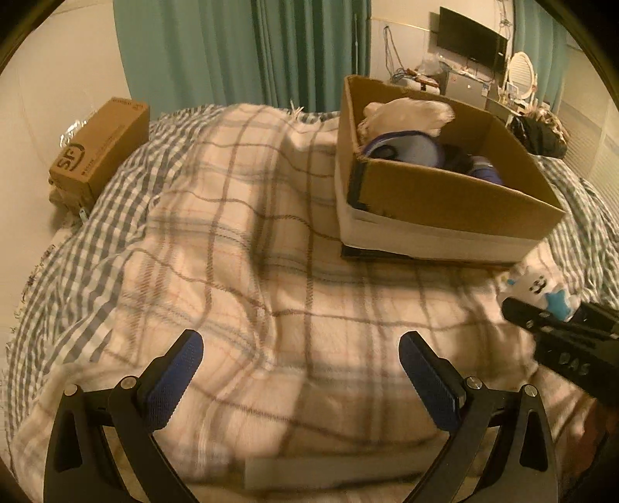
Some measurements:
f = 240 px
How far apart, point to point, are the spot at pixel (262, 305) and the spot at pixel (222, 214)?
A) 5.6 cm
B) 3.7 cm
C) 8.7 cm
C
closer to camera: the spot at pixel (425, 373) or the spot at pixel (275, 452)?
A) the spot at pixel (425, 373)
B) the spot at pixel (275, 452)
A
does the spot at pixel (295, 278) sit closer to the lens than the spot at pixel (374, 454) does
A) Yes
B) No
B
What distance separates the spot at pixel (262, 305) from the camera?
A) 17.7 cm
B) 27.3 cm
A
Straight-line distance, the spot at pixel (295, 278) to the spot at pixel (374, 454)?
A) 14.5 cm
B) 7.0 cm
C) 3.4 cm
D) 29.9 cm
A
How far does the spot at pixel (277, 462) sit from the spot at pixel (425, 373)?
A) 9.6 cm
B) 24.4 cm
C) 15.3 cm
A
